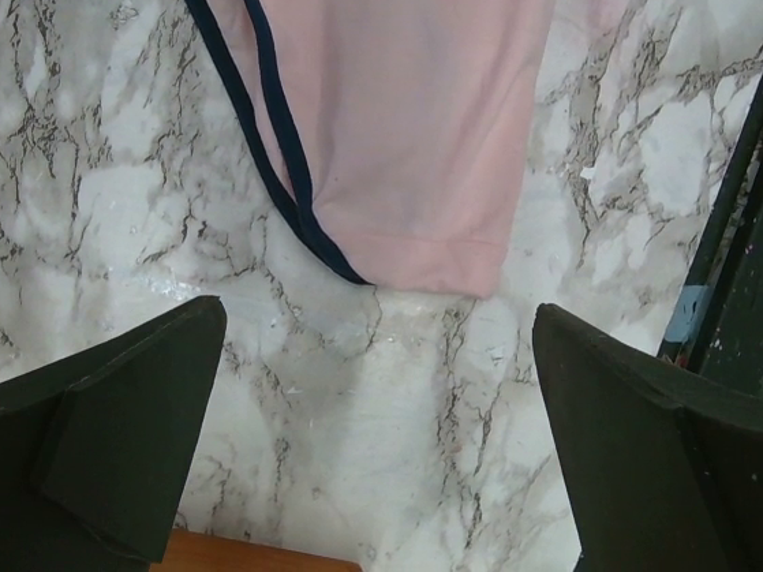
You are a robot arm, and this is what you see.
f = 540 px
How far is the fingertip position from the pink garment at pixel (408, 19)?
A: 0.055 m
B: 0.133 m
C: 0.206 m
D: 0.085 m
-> B
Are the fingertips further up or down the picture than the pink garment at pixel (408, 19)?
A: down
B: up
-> A
